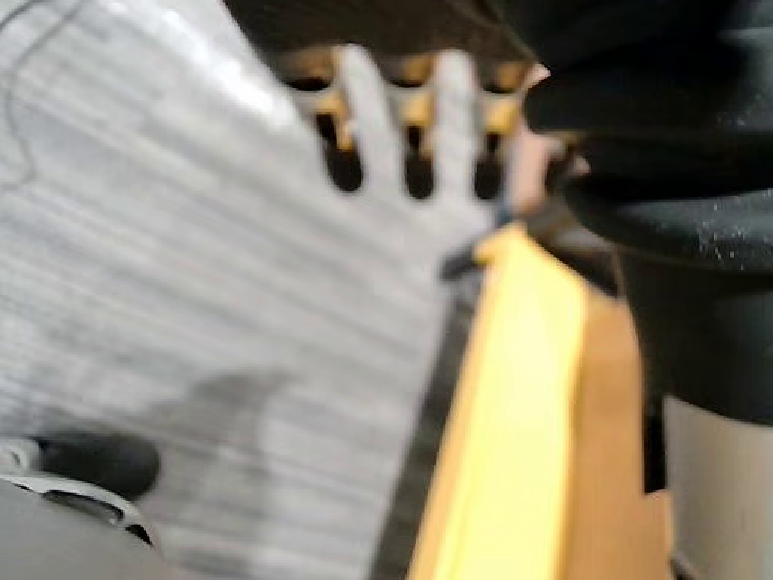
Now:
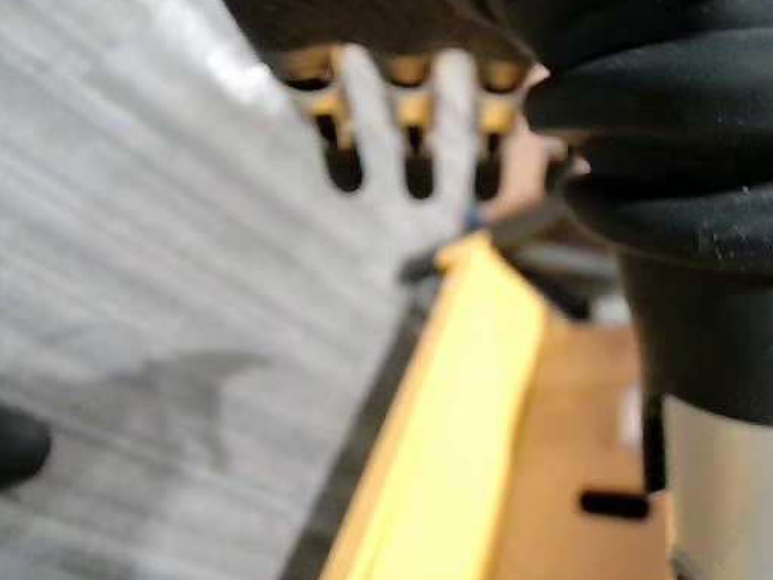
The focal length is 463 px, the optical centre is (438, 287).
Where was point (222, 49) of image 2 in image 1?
[251, 83]
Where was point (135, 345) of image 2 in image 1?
[219, 365]
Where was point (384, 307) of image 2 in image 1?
[430, 305]
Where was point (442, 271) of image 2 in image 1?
[482, 265]
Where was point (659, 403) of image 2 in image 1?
on the gripper
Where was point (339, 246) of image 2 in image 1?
[381, 252]
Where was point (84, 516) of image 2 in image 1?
[198, 521]
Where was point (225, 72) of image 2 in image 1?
[258, 104]
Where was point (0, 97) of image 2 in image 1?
[72, 159]
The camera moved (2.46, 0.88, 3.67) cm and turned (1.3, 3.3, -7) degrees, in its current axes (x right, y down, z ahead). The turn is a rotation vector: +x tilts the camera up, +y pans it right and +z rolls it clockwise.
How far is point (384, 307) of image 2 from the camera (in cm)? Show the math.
Match in image 1: (430, 305)
Lens distortion: small
Corrected for the turn = (430, 305) rotated by (-1.3, -3.3, 7) degrees = (401, 313)
Disparity in x = 401 - 384 = 17 px
Pixels from centre = 401 - 438 = -37 px
Depth = (focal length * move right - pixels from centre * move ahead) / disparity = (463 * 2.46 - (-37) * 3.67) / 17 = (1138.98 - (-135.79)) / 17 = 1274.77 / 17 = 75.0 cm
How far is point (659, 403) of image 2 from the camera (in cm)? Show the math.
Match in image 1: it moves with the camera, so can't triangulate
Depth: about 6.7 cm
